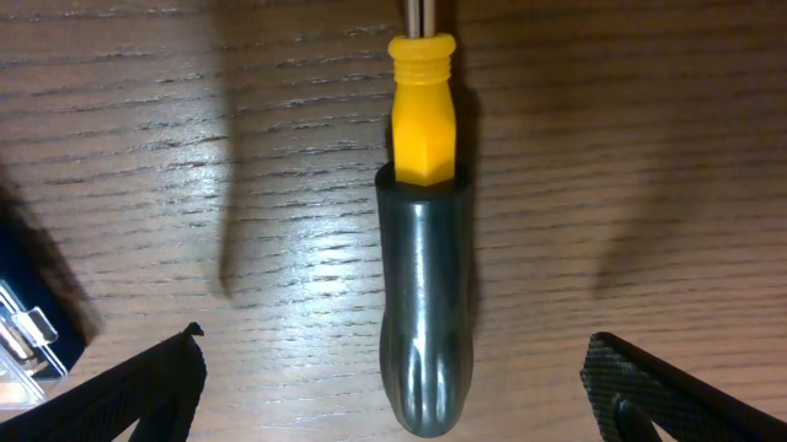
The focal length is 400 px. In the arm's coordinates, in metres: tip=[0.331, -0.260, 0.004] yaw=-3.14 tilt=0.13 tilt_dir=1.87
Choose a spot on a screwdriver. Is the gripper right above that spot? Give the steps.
Screwdriver: pixel (423, 283)
Where the gripper would land: (389, 365)
Offset right in the image: about 0.007 m
Offset up in the image: about 0.027 m
Image right, in the arm's axes = (cos(yaw), sin(yaw)) = (cos(-3.14), sin(-3.14)) = (-1.000, -0.002)
Image up, in the arm's axes = (-sin(yaw), cos(yaw)) = (0.002, -1.000)
Move = offset right * image right + offset up * image up = 0.007 * (-1.000, -0.002) + 0.027 * (0.002, -1.000) = (-0.007, -0.027) m
Goal = tip + move = (0.331, -0.260) + (-0.007, -0.027) = (0.324, -0.287) m
Distance to move = sqrt((-0.007)^2 + (-0.027)^2) = 0.028 m
Lined up (within 0.02 m)? 0.028 >= 0.02, so no
